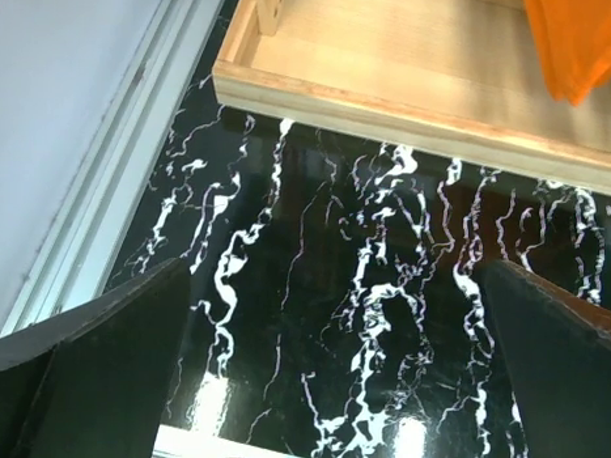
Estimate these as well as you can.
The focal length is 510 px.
1. Report the depth value at the spot at pixel [595, 232]. Answer in centimeters. A rough figure will do. Don't use digits.
forty-nine centimetres
2. Please estimate how far the spot at pixel [157, 145] lies from the spot at pixel [287, 359]. Answer in centimeters. A rough figure will do. Don't use digits.
twenty-four centimetres
3. From where this photo was taken, how far away is the spot at pixel [232, 41] (centimeters)? A rough figure will do. Don't use digits.
forty-nine centimetres
4. From the camera's viewpoint, is the spot at pixel [287, 359] closer in than the spot at pixel [168, 77]?
yes
5. Measured from the camera, is the spot at pixel [157, 145] farther than the spot at pixel [487, 435]?
yes
6. Measure how far the spot at pixel [168, 77] and the spot at pixel [595, 232] are from each other. Answer in centimeters. A rough figure will do. Don't use digits.
forty-seven centimetres
